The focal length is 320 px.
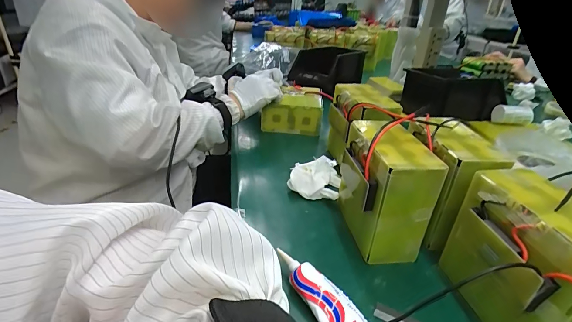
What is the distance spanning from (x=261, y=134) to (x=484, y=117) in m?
0.621

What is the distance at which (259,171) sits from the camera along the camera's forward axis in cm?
66.5

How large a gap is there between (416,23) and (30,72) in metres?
1.133

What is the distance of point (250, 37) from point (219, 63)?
0.383 m

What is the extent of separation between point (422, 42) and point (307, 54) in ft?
1.239

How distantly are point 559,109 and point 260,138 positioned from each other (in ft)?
3.199

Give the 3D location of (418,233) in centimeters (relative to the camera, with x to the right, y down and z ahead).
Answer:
(16.9, 9.2, 41.2)

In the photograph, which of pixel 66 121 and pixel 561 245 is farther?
pixel 66 121

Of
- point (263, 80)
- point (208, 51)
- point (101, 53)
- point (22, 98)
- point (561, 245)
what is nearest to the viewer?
point (561, 245)

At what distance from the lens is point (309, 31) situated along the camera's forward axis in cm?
141.7

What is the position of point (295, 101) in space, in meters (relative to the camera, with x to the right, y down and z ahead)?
(0.025, -0.156, 0.845)

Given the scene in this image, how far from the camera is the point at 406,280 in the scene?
0.414 metres

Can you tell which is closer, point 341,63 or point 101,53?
point 101,53

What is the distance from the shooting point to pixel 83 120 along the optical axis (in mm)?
531

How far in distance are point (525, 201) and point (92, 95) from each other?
0.590m

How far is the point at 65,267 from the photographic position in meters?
0.168

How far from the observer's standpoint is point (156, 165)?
1.859 feet

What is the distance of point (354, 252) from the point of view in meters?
0.440

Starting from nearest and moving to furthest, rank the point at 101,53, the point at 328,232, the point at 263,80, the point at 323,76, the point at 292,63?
the point at 328,232, the point at 101,53, the point at 263,80, the point at 323,76, the point at 292,63

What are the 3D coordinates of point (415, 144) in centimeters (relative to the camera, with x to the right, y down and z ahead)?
(17.1, -2.2, 42.7)

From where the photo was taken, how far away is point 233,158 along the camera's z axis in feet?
2.163

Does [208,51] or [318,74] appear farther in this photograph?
[208,51]

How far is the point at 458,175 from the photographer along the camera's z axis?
39.8cm
